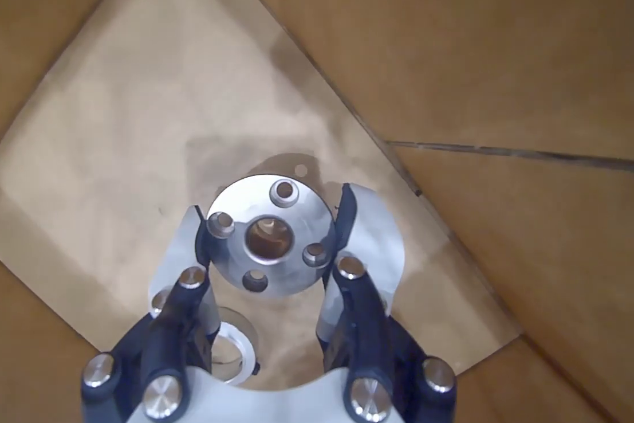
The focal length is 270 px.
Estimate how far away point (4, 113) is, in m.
0.130
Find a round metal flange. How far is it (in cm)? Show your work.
Pixel: (277, 252)
Edges: (211, 242), (334, 227)
Size in the image = √((334 − 211)² + (242 − 227)²) = 124 px
Real size ≈ 5.0 cm
Depth = focal length × real size ÷ size in the image = 270 × 5.0 ÷ 124 = 10.9 cm
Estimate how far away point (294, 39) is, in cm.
12.2
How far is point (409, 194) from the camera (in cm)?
13.9
